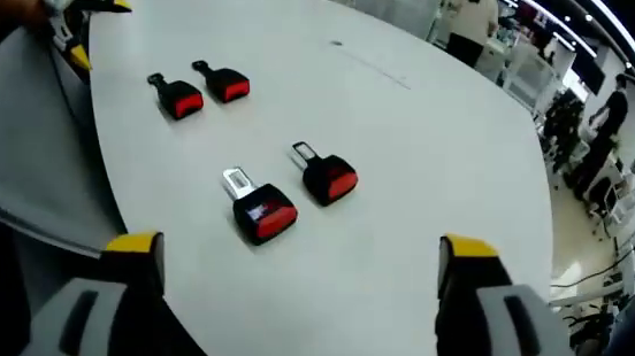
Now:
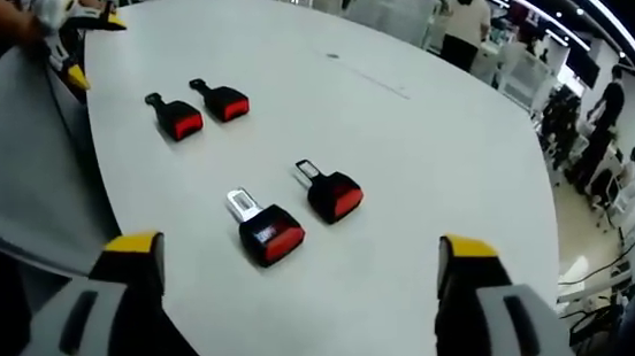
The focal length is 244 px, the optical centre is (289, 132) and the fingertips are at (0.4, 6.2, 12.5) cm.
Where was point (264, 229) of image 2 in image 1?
[257, 206]
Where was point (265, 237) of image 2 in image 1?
[258, 214]
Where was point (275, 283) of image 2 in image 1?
[268, 262]
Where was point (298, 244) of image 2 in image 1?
[291, 223]
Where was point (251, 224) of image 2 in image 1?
[245, 202]
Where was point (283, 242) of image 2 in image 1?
[275, 221]
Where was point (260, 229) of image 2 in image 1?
[253, 206]
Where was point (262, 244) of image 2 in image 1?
[255, 221]
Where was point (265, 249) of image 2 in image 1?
[257, 227]
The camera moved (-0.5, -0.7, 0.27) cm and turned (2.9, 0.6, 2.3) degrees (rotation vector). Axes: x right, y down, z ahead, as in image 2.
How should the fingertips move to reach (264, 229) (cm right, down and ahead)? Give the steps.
Match in image 1: (257, 206)
Lens distortion: small
With the camera's turn undone = (257, 206) rotated by (-2.9, -0.6, -2.3) degrees = (257, 221)
Shift in y = 221 - 229 = -8 px, too small to triangulate
Estimated depth ~ 20.5 cm
Right of the camera ~ -2.3 cm
Down from the camera ~ 8.7 cm
Offset = (right, down, depth) - fingertips = (-2.3, 8.7, 20.5) - (0.4, 6.2, 12.5) = (-2.7, 2.5, 8.0) cm
Would the fingertips close on that exact spot? no
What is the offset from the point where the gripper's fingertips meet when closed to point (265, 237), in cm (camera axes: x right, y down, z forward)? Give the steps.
Match in image 1: (258, 214)
Lens distortion: small
With the camera's turn undone = (258, 214) rotated by (-2.9, -0.6, -2.3) degrees = (258, 229)
Shift in y = 229 - 237 = -8 px, too small to triangulate
Estimated depth ~ 19.9 cm
Right of the camera ~ -2.1 cm
Down from the camera ~ 9.2 cm
Offset = (right, down, depth) - fingertips = (-2.1, 9.2, 19.9) - (0.4, 6.2, 12.5) = (-2.5, 3.0, 7.4) cm
Would the fingertips close on that exact spot? no
